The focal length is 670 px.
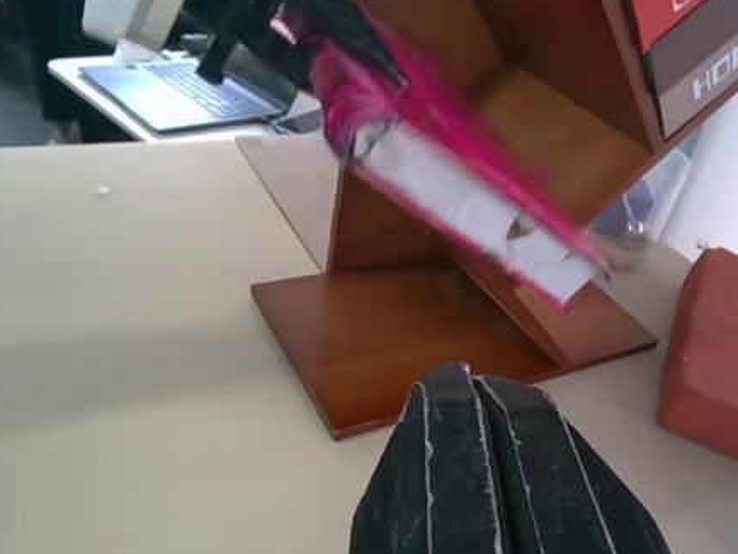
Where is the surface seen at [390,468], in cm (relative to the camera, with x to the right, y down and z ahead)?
(0.2, 2.1, 7.2)

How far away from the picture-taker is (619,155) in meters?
0.403

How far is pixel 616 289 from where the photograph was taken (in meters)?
0.625

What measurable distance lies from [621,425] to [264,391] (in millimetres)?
252

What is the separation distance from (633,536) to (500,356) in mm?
442

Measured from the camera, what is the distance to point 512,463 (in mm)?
68

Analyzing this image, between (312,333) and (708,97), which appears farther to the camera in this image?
(312,333)

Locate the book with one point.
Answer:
(442, 163)

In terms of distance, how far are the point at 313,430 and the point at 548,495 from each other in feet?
1.161

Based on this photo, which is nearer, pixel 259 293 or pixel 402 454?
pixel 402 454

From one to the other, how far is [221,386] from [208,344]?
41mm

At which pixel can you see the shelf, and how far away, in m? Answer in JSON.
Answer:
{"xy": [476, 11], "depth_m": 0.436}

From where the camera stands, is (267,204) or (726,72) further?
(267,204)

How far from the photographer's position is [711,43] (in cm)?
33.9

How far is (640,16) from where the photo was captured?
0.999 feet

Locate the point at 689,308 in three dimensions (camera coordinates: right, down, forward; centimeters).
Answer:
(26.0, 2.5, 52.5)

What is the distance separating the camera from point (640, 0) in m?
0.299

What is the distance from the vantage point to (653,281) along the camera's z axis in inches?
26.11

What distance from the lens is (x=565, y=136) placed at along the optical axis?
1.418ft
